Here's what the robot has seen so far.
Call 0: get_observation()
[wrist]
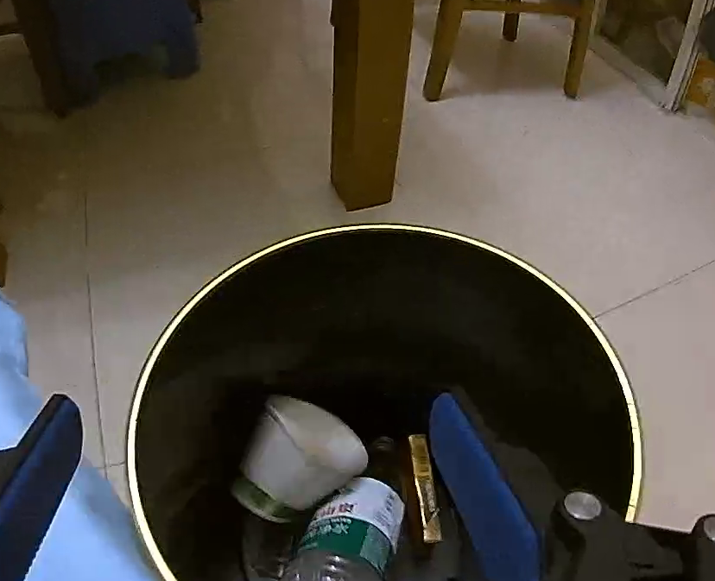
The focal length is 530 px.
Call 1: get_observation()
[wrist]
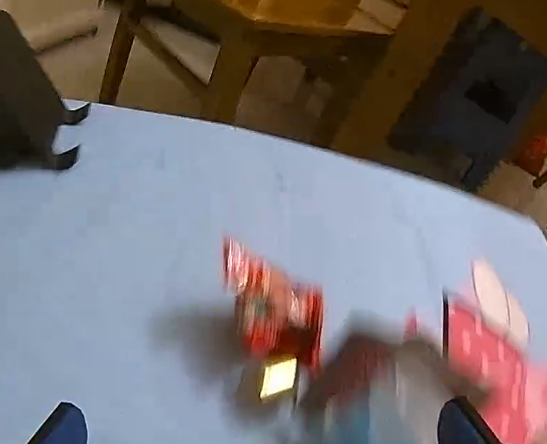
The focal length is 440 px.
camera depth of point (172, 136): 0.288 metres
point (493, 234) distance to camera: 0.368 metres
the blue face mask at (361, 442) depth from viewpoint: 0.140 metres
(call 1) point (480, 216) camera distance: 0.375 metres
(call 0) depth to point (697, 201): 1.072 metres
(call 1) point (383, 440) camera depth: 0.136 metres
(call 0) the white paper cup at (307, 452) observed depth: 0.339 metres
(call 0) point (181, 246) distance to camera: 0.870 metres
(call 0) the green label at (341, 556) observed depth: 0.290 metres
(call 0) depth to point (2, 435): 0.170 metres
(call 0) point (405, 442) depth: 0.414 metres
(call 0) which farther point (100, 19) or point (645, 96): point (645, 96)
